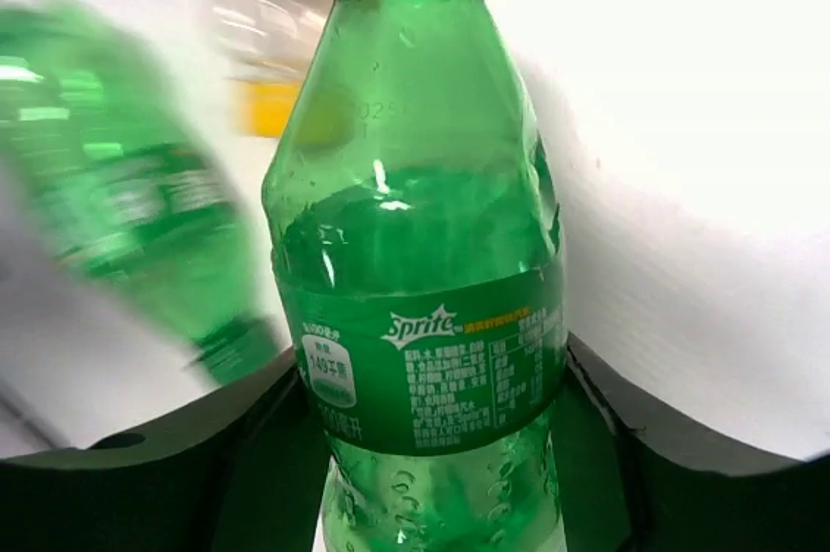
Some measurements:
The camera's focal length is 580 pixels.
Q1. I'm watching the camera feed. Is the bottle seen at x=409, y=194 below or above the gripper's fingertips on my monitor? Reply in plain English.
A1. In the shot, the bottle seen at x=409, y=194 is above the gripper's fingertips.

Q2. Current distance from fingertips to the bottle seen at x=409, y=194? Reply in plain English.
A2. From the fingertips, the distance to the bottle seen at x=409, y=194 comes to 2.7 in.

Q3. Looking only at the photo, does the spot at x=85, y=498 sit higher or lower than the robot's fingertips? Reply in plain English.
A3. The spot at x=85, y=498 is lower in the photo.

